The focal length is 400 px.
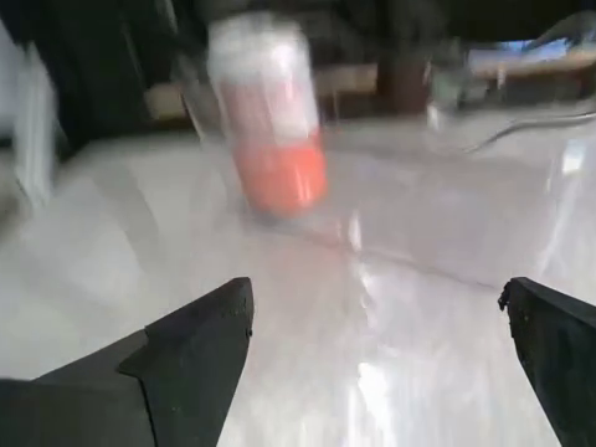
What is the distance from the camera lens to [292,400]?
0.621 ft

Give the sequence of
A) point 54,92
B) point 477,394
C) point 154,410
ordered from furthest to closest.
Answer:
point 54,92 > point 477,394 > point 154,410

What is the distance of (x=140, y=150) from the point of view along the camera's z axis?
0.475 metres

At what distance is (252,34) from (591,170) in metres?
0.264

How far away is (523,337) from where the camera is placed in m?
0.090

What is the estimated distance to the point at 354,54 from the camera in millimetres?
411

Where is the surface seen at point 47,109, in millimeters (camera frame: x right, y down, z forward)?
(-245, -112, 427)

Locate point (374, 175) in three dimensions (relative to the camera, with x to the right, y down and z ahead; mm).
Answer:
(64, -40, 333)

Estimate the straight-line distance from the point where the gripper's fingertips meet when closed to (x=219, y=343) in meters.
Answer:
0.045

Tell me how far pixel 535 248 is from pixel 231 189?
246mm

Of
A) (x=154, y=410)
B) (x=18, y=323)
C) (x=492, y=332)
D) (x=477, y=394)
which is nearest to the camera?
(x=154, y=410)

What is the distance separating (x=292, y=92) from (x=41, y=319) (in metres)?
0.215

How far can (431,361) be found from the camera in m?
0.188

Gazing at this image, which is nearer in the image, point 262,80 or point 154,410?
point 154,410

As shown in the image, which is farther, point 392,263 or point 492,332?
point 392,263

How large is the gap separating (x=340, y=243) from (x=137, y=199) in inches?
8.18

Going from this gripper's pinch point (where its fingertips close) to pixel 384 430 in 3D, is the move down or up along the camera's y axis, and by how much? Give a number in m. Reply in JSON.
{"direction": "down", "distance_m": 0.070}

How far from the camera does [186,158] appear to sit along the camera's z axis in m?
0.436

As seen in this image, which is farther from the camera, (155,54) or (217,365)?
(155,54)

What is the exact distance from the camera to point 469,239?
0.820 ft

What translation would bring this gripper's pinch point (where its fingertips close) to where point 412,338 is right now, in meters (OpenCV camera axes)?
(0.036, 0.040, 0.094)

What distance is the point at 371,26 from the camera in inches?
14.97

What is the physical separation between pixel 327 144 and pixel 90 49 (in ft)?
0.858

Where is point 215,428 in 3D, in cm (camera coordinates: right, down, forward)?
(-1.7, 4.3, 8.6)

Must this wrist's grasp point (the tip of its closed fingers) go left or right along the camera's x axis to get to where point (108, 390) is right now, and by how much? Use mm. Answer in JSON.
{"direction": "left", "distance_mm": 48}

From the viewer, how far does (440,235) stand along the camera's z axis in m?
0.259

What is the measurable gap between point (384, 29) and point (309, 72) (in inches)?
5.88
